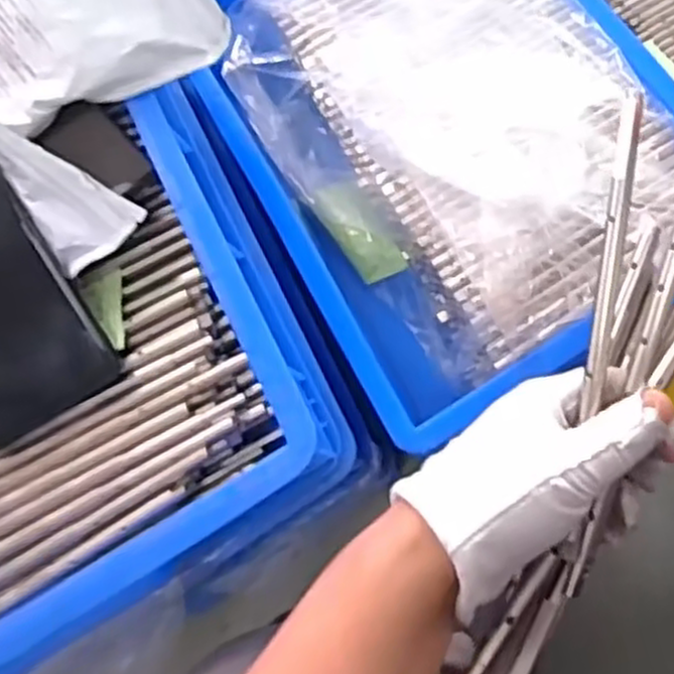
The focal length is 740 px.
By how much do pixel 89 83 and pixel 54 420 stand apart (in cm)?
18.5

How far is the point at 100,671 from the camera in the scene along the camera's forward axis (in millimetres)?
530

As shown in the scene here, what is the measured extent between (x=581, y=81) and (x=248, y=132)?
0.826ft

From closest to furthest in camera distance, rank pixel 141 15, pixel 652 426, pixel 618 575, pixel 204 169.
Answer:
pixel 652 426 < pixel 141 15 < pixel 204 169 < pixel 618 575

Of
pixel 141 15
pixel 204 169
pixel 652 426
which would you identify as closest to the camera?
pixel 652 426

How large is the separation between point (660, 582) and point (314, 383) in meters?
0.426

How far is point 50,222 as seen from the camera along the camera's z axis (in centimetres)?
44.6

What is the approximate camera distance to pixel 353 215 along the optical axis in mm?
576

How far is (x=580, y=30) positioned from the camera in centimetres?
51.2

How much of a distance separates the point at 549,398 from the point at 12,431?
289 mm

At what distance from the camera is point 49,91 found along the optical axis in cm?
43.3

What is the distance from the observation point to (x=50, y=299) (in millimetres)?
442

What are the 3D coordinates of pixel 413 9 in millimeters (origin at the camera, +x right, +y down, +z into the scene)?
(54, -242, 514)

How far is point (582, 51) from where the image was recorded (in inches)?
20.00

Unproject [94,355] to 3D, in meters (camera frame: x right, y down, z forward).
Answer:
(-0.127, 0.003, 0.446)

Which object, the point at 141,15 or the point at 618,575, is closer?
the point at 141,15

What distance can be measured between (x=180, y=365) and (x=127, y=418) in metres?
0.037

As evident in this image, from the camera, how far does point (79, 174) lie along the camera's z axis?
445mm

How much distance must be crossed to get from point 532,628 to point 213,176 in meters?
0.352

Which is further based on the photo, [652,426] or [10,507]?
[10,507]

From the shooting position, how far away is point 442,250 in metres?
0.511

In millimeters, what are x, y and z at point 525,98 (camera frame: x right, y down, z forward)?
(135, -173, 505)
